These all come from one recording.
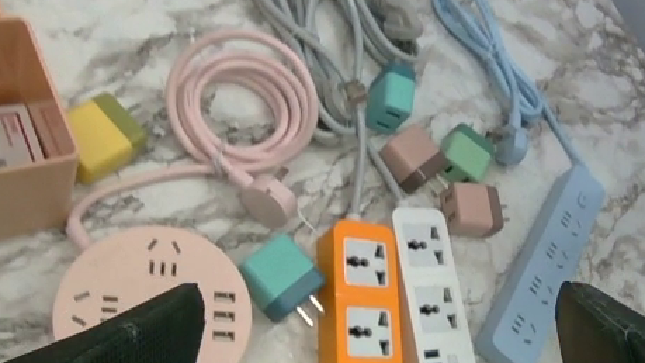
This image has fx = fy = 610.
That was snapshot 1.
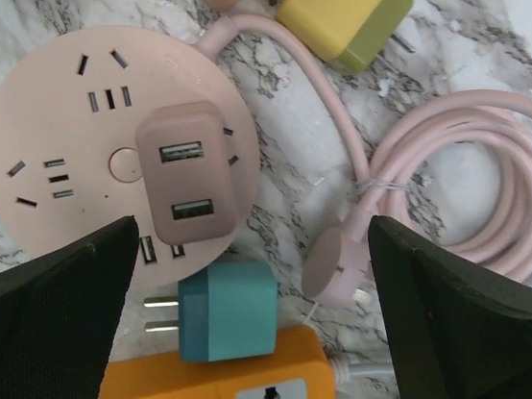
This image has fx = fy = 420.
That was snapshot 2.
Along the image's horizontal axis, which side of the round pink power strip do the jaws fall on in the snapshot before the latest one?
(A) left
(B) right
(B)
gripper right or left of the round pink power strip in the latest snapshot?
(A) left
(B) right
(B)
